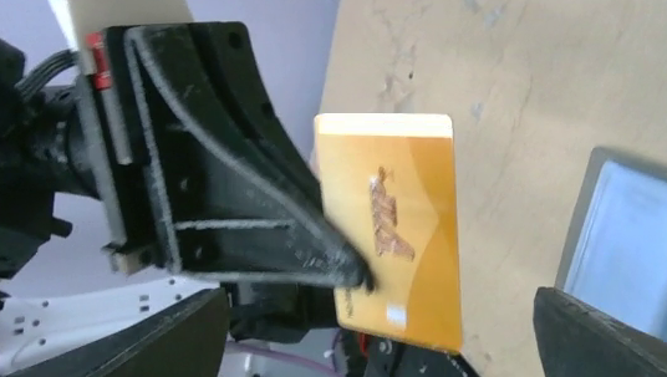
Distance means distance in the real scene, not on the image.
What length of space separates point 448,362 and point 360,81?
33.0 cm

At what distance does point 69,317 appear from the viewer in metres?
0.474

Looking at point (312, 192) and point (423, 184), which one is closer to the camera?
point (423, 184)

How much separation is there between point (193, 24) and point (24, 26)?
1.645ft

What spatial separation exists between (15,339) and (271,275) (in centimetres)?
35.8

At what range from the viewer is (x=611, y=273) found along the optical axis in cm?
27.1

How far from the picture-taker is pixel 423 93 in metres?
0.487

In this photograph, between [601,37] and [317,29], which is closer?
[601,37]

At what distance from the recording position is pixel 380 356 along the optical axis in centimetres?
52.2

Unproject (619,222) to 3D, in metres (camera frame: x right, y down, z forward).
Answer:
(0.149, 0.017, 0.269)

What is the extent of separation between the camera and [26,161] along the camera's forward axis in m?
0.269

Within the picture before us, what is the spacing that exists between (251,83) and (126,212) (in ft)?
0.238

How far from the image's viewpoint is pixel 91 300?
0.485 meters

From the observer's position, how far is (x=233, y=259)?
0.224 m

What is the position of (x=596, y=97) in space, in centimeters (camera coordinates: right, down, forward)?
(15.5, -5.4, 30.6)

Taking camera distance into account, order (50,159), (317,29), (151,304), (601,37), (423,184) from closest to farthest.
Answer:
(423,184)
(50,159)
(601,37)
(151,304)
(317,29)

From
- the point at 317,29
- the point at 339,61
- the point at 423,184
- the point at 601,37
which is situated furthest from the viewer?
the point at 317,29

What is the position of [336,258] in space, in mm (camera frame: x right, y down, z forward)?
(1, 25, 196)

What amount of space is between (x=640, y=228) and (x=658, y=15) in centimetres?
11.3

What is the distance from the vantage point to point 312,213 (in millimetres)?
201

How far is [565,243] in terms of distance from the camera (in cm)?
31.4

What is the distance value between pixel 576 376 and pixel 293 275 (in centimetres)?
12.1

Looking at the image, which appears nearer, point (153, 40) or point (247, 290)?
point (153, 40)
